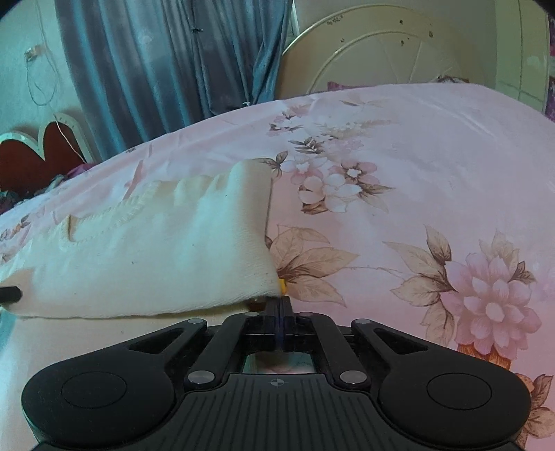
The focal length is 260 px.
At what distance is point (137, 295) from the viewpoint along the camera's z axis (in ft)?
0.59

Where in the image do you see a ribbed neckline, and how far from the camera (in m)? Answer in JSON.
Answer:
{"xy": [117, 215], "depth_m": 0.273}

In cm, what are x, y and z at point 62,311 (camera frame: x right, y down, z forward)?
(-20.3, 6.7, 17.4)

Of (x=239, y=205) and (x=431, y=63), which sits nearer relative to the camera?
(x=239, y=205)

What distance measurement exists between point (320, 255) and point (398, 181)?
0.393 feet

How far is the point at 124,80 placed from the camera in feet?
3.57

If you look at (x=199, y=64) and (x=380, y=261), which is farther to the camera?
(x=199, y=64)

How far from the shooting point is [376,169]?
25.5 cm

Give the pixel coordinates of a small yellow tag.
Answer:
[283,284]

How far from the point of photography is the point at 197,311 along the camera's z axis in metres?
0.17

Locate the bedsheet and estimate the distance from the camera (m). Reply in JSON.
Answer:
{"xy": [398, 207], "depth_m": 0.207}

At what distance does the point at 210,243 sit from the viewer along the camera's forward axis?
0.675ft

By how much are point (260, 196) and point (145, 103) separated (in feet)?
4.81

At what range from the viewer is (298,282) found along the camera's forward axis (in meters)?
0.18

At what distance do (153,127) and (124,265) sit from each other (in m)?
1.47

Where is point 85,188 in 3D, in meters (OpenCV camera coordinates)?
(-0.341, -0.092, 0.361)

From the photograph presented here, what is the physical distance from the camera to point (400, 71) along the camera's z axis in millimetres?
1353

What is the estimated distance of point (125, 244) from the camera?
0.747 ft

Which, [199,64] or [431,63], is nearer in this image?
[199,64]

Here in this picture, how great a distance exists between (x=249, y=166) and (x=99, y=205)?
0.23m
